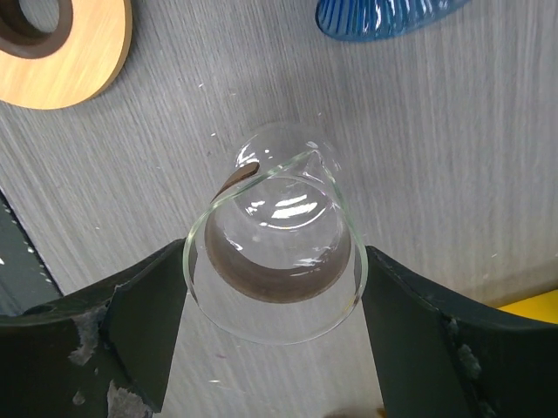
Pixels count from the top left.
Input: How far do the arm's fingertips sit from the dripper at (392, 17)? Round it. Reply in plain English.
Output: The straight-line distance between the gripper tips and the dripper at (392, 17) is 16 centimetres.
